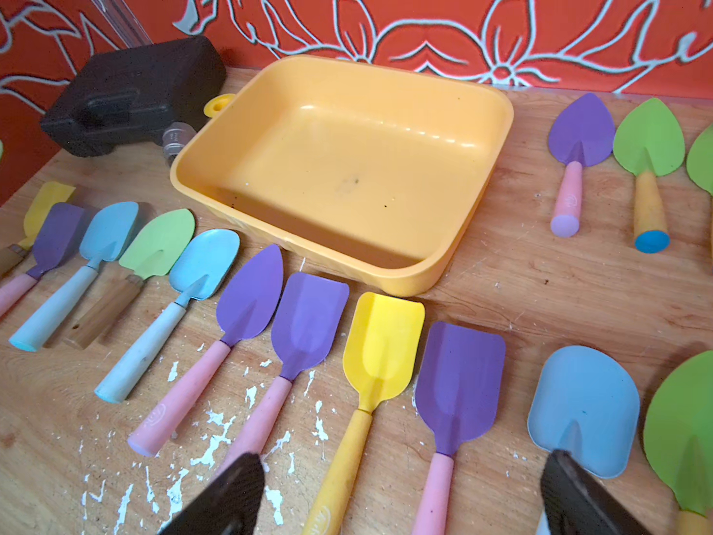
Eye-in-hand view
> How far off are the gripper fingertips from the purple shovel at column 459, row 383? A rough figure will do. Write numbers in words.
Twenty centimetres
